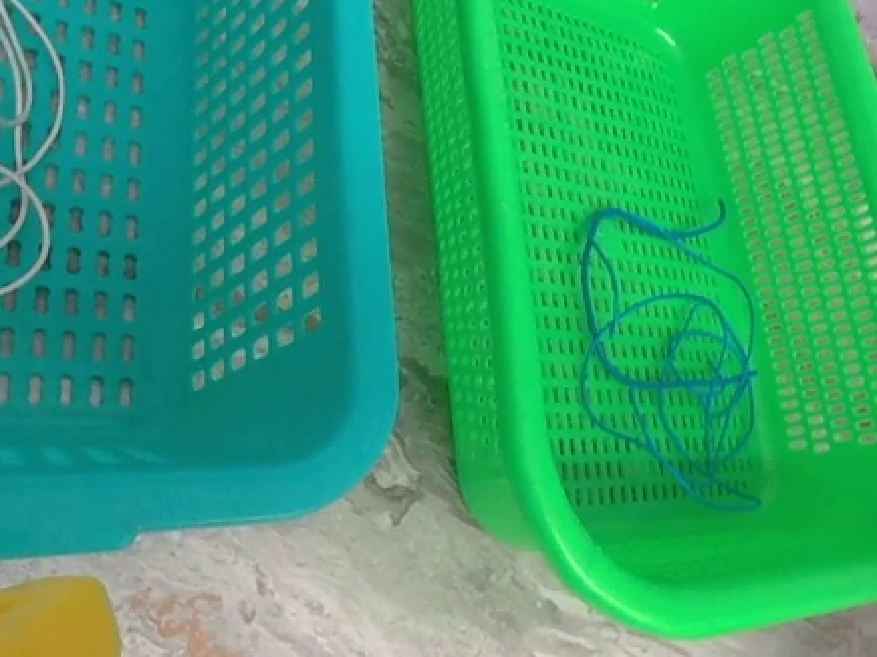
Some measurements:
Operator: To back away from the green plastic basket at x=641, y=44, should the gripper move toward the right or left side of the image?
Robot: Left.
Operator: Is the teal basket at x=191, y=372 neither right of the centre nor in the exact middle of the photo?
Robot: Yes.
